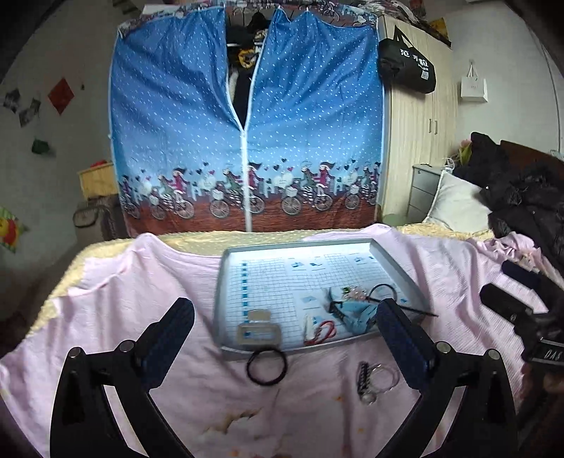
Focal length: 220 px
the pink sheet @ (x=148, y=288) or the blue wardrobe @ (x=246, y=140) nearer to camera
the pink sheet
the spot at pixel (x=293, y=136) or the spot at pixel (x=286, y=218) nearer to camera
the spot at pixel (x=293, y=136)
the spot at pixel (x=108, y=179) or the spot at pixel (x=246, y=56) nearer to camera
the spot at pixel (x=246, y=56)
I want to know how far the spot at pixel (x=246, y=56) is from the pink sheet @ (x=148, y=288).
~113.7 centimeters
Camera distance of the spot at pixel (x=381, y=121)?
~101.8 centimeters
